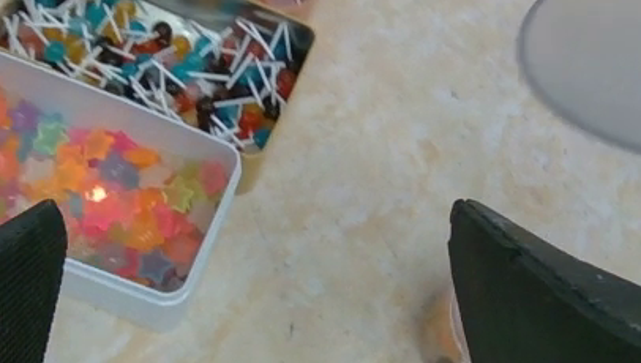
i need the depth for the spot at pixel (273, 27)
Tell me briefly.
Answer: 46.7 cm.
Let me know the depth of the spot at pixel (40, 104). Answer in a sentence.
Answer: It's about 40.3 cm away.
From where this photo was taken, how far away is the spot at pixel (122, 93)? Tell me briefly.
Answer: Close to 43.0 cm.
